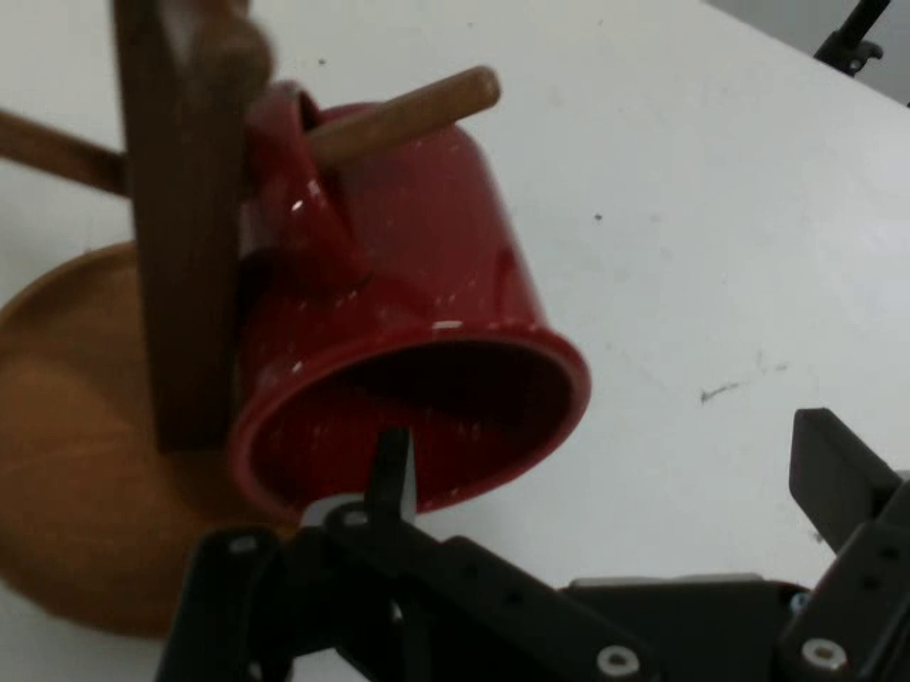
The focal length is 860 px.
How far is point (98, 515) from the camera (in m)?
0.269
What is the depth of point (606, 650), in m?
0.095
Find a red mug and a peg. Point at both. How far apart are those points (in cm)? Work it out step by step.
Red mug: at (428, 284), depth ≈ 20.2 cm
Peg: at (405, 115), depth ≈ 18.3 cm
Offset across the image ≈ 3.5 cm
Depth offset = 20.2 - 18.3 = 1.9 cm
Distance = √(offset across the image² + depth offset²) = √(3.5² + 1.9²) = 4.0 cm
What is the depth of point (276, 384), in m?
0.196
